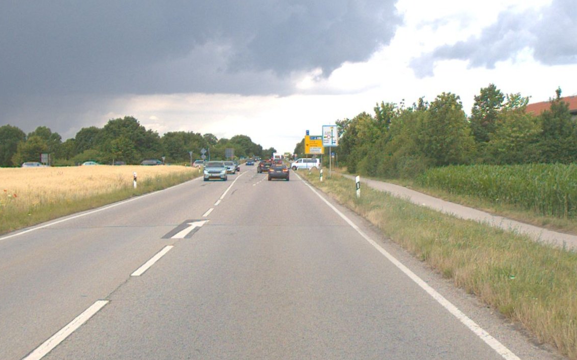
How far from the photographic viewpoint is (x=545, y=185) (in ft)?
92.7

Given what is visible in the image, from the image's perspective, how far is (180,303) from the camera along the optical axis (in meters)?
9.06

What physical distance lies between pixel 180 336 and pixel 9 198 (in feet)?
59.2

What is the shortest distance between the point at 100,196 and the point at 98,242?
18.5 m

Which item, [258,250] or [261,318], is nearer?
[261,318]

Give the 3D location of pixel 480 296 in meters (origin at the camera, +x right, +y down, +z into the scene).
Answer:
(2.18, 1.27, 9.31)

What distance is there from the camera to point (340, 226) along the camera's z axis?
19.4m

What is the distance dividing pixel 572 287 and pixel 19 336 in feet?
18.3

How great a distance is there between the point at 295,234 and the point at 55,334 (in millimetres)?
10481

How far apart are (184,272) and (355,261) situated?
9.39ft

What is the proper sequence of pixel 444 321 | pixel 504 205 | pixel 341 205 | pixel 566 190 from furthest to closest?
pixel 504 205, pixel 341 205, pixel 566 190, pixel 444 321

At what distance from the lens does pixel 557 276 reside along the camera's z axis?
9342 millimetres

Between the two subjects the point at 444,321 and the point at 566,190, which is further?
the point at 566,190

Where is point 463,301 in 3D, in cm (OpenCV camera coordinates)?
(198, 131, 922)

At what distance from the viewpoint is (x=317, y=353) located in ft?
22.0

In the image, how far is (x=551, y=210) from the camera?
2727 centimetres

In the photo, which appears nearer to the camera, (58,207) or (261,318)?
(261,318)

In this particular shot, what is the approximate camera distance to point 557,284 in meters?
8.64

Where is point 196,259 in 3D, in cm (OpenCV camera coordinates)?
(-145, 120, 1291)

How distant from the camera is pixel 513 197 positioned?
32.1 meters

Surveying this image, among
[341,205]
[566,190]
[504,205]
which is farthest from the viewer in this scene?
[504,205]

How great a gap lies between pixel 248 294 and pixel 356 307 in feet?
4.66

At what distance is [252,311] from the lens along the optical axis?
28.0ft
